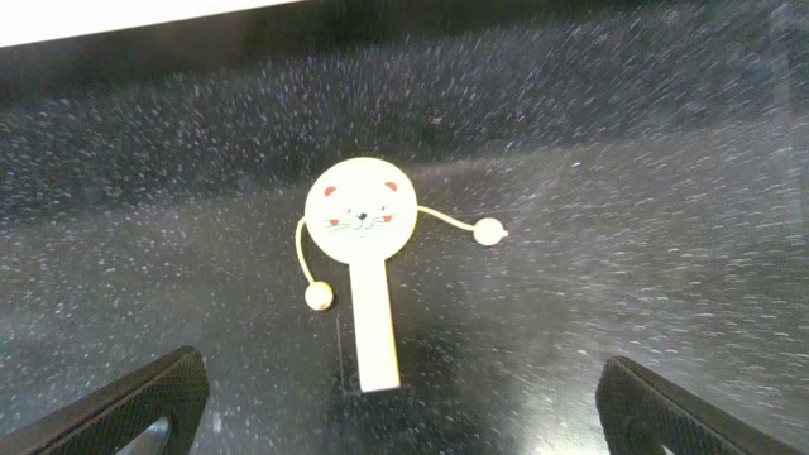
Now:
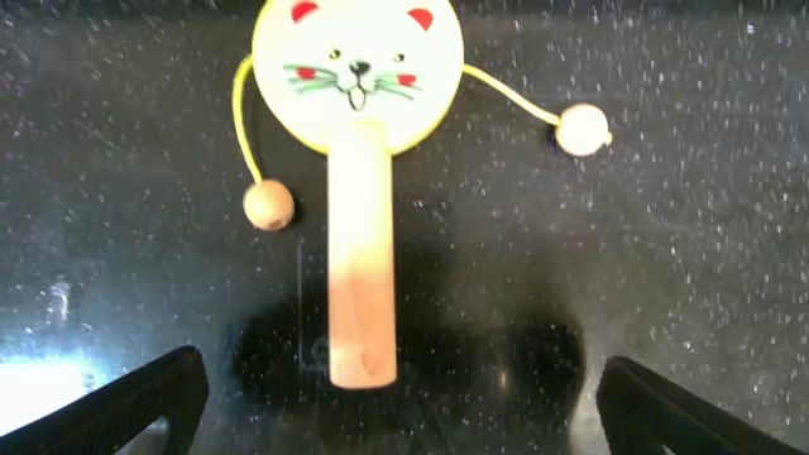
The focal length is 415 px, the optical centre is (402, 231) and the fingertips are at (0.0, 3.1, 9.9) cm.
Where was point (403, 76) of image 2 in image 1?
[386, 217]
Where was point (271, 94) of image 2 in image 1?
[316, 235]
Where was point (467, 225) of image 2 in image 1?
[433, 294]
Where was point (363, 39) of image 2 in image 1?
[362, 201]
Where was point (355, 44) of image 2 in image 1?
[358, 204]
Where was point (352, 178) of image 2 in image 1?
[363, 274]
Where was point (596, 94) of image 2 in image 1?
[496, 210]
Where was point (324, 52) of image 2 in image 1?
[342, 210]
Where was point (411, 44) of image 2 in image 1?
[388, 200]
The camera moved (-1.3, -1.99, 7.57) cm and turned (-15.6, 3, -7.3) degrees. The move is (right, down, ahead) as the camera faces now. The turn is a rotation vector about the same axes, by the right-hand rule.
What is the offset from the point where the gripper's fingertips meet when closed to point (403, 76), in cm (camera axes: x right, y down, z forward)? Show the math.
In image 1: (386, 217)
Lens distortion: small
Corrected for the turn = (386, 217) rotated by (15.6, -3, 7.3) degrees = (372, 96)
Parallax in x = 372 - 403 = -31 px
Pixels from centre = 372 - 402 = -30 px
Depth = (focal length * move right - pixels from centre * move ahead) / parallax = (415 * (-1.3) - (-30) * 7.57) / (-31) = (-539.5 - (-227.1)) / (-31) = -312.4 / (-31) = 10.1 cm
Right of the camera = (x - centre x) * depth / focal length = (403 - 402) * 10.1 / 415 = 0.0 cm
Down from the camera = (y - centre y) * depth / focal length = (76 - 231) * 10.1 / 415 = -3.8 cm
From the fingertips = (right, down, depth) - fingertips = (0.0, -3.8, 10.1) - (0.0, 3.1, 9.9) = (0.0, -6.9, 0.2) cm
Would the fingertips close on that exact spot? no
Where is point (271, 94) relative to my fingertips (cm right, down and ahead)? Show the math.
In image 1: (316, 235)
Lens distortion: small
Corrected for the turn = (316, 235) rotated by (15.6, -3, 7.3) degrees = (297, 106)
Parallax in x = 297 - 271 = 26 px
Pixels from centre = 297 - 402 = -105 px
Depth = (focal length * move right - pixels from centre * move ahead) / parallax = (415 * (-1.3) - (-105) * 7.57) / 26 = (-539.5 - (-794.85)) / 26 = 255.35 / 26 = 9.8 cm
Right of the camera = (x - centre x) * depth / focal length = (271 - 402) * 9.8 / 415 = -3.1 cm
Down from the camera = (y - centre y) * depth / focal length = (94 - 231) * 9.8 / 415 = -3.2 cm
From the fingertips = (right, down, depth) - fingertips = (-3.1, -3.2, 9.8) - (0.0, 3.1, 9.9) = (-3.1, -6.3, -0.1) cm
Would the fingertips close on that exact spot? no
